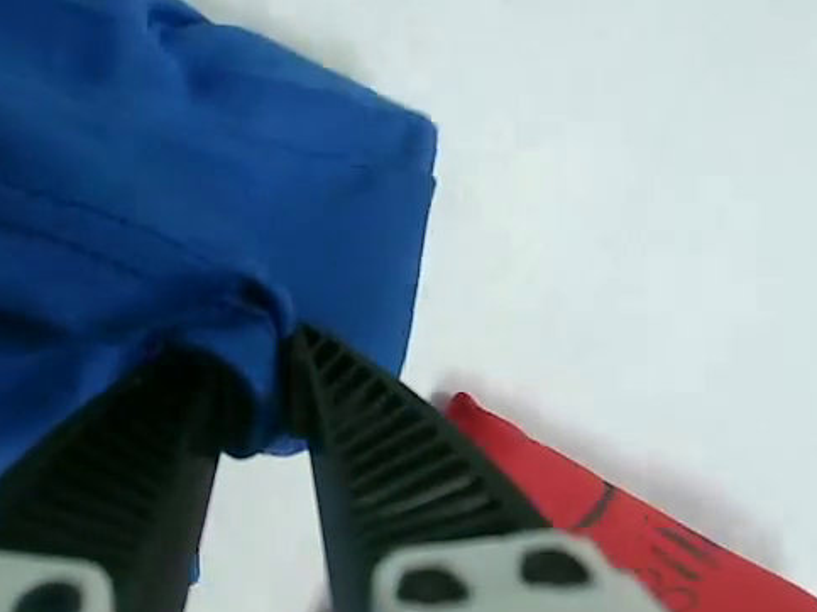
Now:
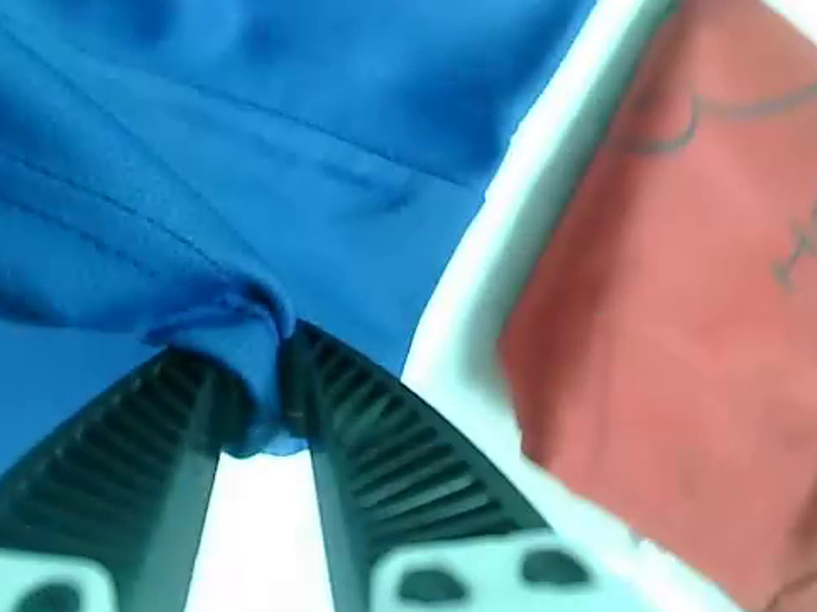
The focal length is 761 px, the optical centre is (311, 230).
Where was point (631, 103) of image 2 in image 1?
hidden
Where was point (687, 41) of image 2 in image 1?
hidden
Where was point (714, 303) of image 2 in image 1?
out of view
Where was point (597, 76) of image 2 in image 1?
hidden
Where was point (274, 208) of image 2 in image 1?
out of view
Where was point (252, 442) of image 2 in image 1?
on the gripper
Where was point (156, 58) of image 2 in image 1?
out of view
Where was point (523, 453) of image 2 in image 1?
out of view
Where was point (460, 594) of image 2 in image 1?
on the gripper
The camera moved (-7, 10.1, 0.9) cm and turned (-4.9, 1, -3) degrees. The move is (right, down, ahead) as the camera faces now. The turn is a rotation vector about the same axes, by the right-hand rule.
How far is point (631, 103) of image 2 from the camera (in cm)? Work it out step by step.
In image 1: hidden, so can't triangulate
Estimated depth ≈ 19.9 cm
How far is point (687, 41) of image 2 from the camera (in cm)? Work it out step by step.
In image 1: hidden, so can't triangulate
Estimated depth ≈ 19.8 cm
